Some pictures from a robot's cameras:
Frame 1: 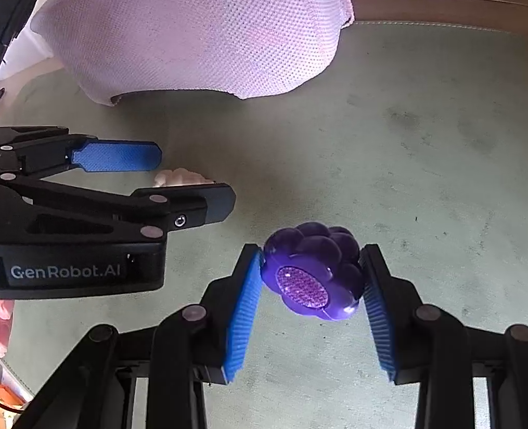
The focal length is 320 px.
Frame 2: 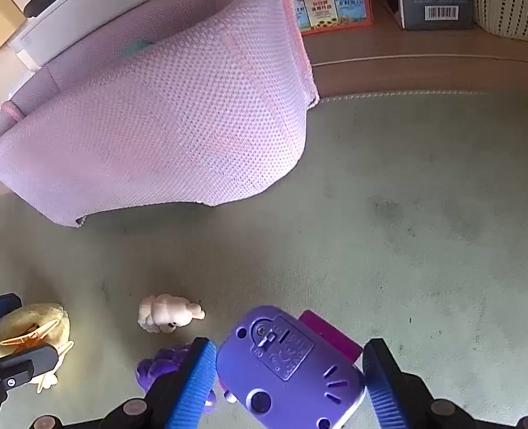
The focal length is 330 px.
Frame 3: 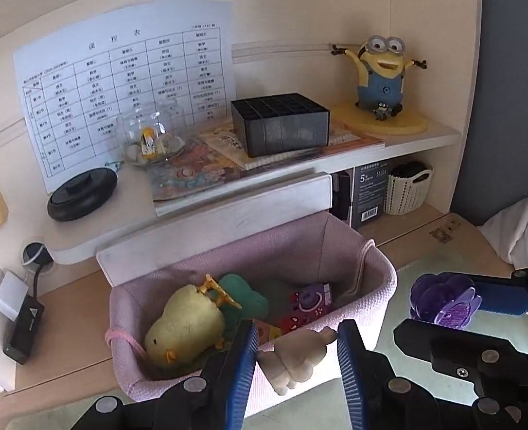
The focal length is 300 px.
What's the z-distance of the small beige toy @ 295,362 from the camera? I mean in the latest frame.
Roughly 103 millimeters from the viewpoint.
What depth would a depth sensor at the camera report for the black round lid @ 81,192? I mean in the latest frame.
About 261 millimeters.
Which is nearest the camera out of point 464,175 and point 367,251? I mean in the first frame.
Point 367,251, I think.
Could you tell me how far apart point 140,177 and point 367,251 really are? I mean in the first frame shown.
Straight line: 166 millimeters.
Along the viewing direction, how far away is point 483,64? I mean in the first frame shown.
It's 164 millimeters away.
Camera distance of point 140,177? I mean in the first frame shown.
Around 213 millimeters.
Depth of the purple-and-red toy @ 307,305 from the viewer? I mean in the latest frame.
It's about 281 millimeters away.
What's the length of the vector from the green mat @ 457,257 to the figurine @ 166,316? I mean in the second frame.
That's roughly 161 millimeters.
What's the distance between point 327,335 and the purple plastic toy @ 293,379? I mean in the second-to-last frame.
Estimated: 23 millimeters.
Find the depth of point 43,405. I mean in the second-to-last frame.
I'd say 191 millimeters.
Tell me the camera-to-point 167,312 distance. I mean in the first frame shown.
Around 170 millimeters.
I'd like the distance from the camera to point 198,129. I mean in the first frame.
I'd estimate 212 millimeters.
